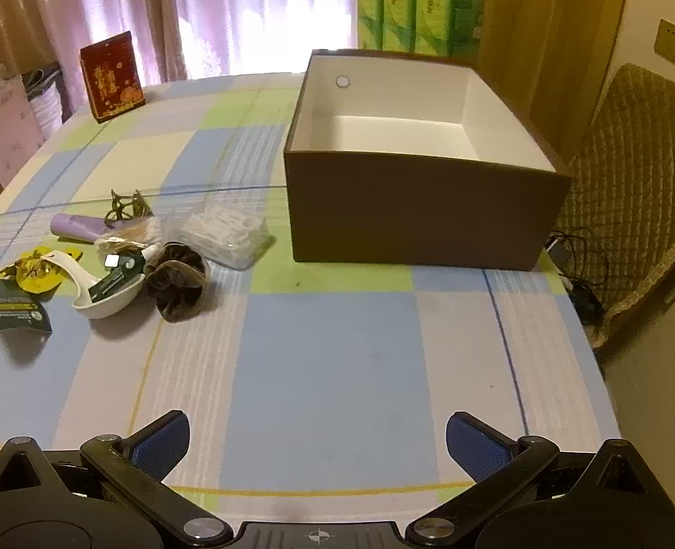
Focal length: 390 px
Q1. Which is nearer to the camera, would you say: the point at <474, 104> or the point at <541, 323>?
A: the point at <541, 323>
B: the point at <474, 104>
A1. A

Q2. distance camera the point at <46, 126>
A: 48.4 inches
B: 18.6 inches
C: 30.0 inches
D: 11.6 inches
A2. A

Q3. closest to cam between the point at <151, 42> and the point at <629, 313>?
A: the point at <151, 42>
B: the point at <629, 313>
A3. B

